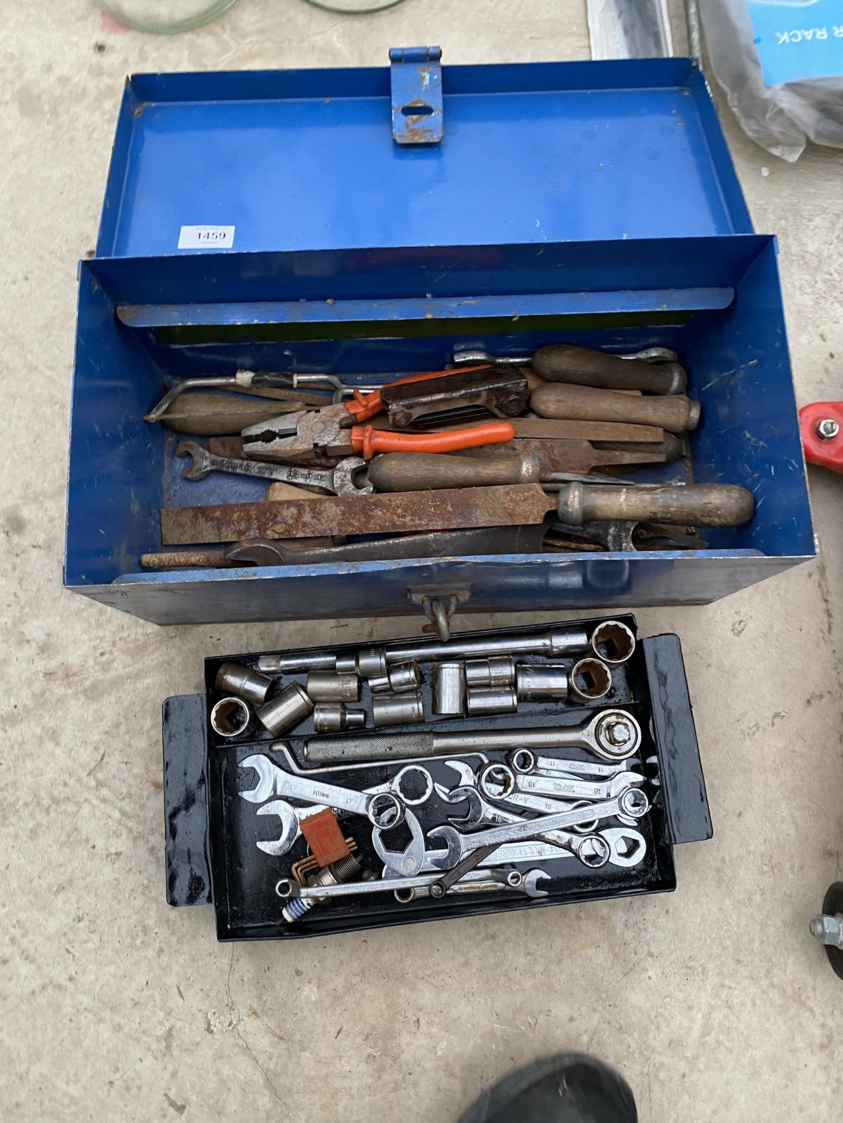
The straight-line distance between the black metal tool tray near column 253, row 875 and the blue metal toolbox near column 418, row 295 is 40 centimetres.
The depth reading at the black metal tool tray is 61 centimetres.
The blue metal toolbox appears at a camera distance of 62 centimetres.
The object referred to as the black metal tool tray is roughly 35 centimetres long.
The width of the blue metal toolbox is 46 centimetres.
